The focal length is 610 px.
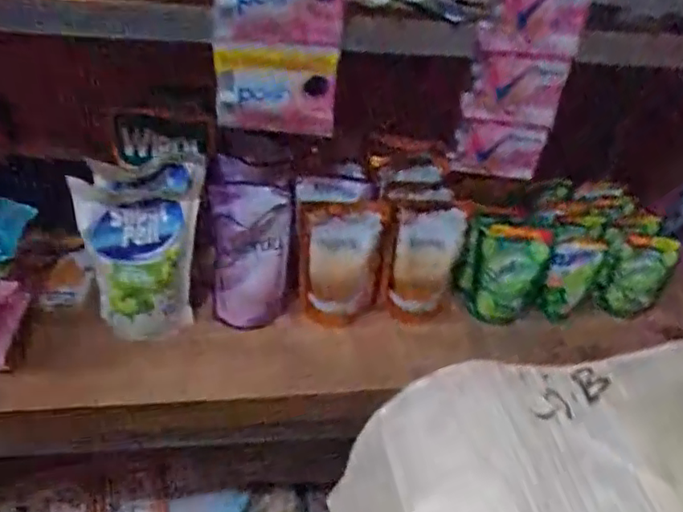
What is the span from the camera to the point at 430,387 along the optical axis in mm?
596

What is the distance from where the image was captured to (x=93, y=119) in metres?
0.878

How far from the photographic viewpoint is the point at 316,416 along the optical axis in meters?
0.782

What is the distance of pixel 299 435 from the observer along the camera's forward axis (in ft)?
2.652

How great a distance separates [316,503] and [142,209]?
663mm

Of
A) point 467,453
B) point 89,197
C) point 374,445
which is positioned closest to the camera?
point 467,453

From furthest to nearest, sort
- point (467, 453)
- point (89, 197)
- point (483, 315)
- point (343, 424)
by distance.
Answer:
point (483, 315), point (343, 424), point (89, 197), point (467, 453)

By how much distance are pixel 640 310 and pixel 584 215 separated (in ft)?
0.535

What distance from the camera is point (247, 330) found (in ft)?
2.813

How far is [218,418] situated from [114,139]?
0.455m

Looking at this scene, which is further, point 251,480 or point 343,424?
point 251,480

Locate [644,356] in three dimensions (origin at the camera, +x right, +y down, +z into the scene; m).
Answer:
(0.332, 0.111, 0.670)

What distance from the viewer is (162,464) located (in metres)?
1.106

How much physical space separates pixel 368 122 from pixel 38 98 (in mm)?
454

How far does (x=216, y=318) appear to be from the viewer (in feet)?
2.820

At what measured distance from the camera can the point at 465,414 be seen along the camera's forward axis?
0.555 metres

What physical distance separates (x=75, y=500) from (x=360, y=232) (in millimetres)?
706

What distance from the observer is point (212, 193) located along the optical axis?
0.782 meters

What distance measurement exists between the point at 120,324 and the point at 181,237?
153mm

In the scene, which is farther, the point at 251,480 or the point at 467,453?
the point at 251,480

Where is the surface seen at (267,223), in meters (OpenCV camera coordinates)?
(-0.093, -0.041, 0.771)

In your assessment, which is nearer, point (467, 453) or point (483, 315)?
point (467, 453)

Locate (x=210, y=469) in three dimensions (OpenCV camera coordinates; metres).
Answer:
(-0.242, 0.395, 1.123)
